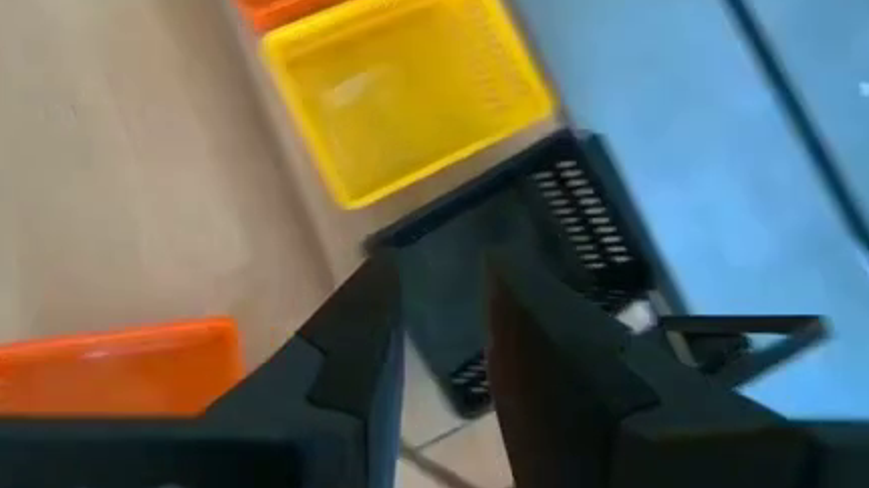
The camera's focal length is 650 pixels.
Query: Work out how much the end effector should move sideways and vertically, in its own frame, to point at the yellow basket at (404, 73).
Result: To center the yellow basket at (404, 73) on the tool axis, the gripper moves 0.6 in to the right and 1.5 in down.
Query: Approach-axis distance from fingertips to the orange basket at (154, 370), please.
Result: Along where the gripper points, the separation between its tips and the orange basket at (154, 370) is 9.6 in.
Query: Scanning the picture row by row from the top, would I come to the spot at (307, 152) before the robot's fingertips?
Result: Yes.
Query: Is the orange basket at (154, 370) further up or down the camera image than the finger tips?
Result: In the camera image, the orange basket at (154, 370) appears further down.
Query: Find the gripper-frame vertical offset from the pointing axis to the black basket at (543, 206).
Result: The gripper's vertical error to the black basket at (543, 206), expressed in its own frame, is 4.8 in down.
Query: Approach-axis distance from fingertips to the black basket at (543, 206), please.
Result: Along where the gripper points, the separation between its tips and the black basket at (543, 206) is 12.6 in.
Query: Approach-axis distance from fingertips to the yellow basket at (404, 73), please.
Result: Along where the gripper points, the separation between its tips and the yellow basket at (404, 73) is 14.2 in.
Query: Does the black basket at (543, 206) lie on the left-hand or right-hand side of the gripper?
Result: The lateral correction needed for the black basket at (543, 206) is to the right.
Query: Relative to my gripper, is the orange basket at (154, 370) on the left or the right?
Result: The orange basket at (154, 370) is positioned to the gripper's left.
